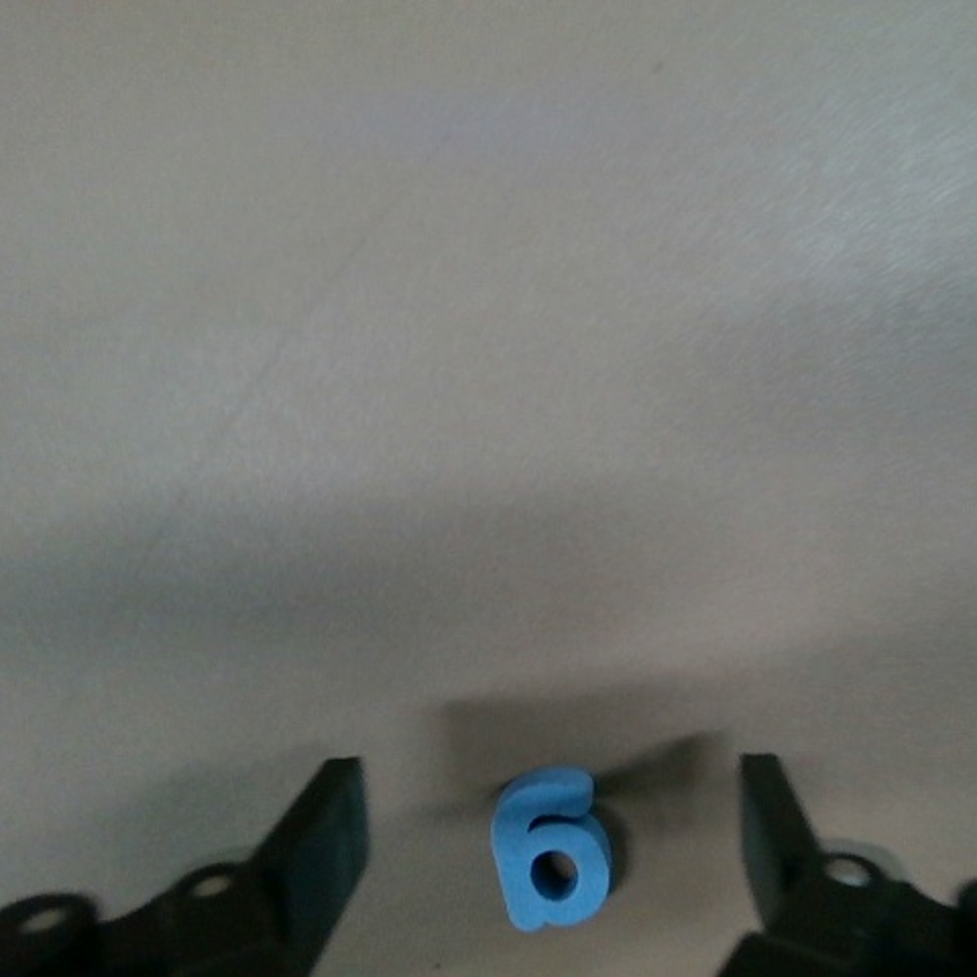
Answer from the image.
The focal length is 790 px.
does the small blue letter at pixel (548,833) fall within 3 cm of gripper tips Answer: yes
